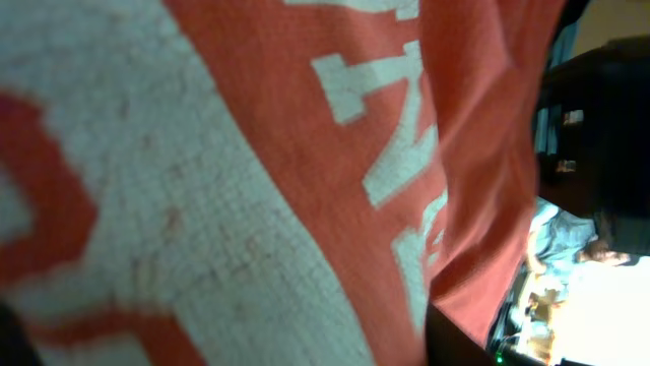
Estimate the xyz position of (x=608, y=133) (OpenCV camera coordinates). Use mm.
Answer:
(110, -20, 126)

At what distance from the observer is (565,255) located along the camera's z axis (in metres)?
2.28

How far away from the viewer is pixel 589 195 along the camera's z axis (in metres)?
0.14

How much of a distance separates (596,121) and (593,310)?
2743 mm

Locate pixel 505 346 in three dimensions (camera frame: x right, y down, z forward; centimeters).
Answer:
(22.8, 20.6, 41.6)

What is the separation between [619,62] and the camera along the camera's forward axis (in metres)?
0.12

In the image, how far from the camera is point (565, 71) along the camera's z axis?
0.14 metres

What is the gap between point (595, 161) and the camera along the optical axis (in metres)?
0.13

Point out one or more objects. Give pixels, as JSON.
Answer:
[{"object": "lettered red cloth", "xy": [355, 153]}]

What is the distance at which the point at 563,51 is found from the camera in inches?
15.92

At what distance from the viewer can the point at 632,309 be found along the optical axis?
209.7 cm

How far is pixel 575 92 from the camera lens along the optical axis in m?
0.13

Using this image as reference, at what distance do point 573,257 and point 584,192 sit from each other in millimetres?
2720
